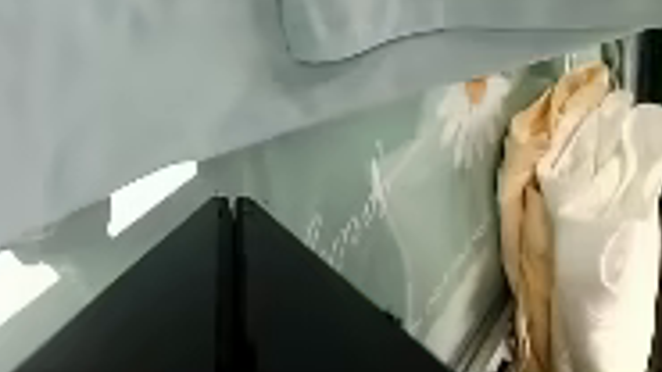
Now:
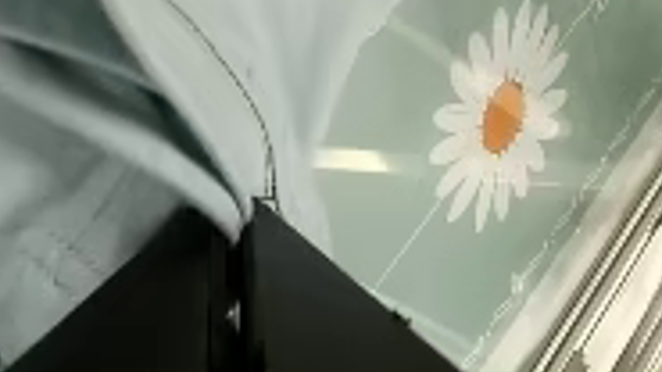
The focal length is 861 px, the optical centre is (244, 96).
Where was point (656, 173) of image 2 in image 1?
out of view
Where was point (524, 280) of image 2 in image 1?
out of view
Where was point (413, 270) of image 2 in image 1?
out of view
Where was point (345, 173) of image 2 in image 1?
out of view
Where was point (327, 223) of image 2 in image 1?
out of view
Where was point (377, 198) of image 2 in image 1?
out of view
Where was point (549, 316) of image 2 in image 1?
out of view
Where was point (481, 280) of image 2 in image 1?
out of view
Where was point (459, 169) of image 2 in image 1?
out of view
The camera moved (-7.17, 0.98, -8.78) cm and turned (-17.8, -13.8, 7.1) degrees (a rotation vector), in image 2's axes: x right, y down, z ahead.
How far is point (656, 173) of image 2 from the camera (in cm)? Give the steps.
Same point in image 1: out of view, so can't triangulate
Estimated depth: about 59.6 cm
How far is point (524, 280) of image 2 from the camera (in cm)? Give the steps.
Same point in image 1: out of view, so can't triangulate
Estimated depth: about 50.3 cm
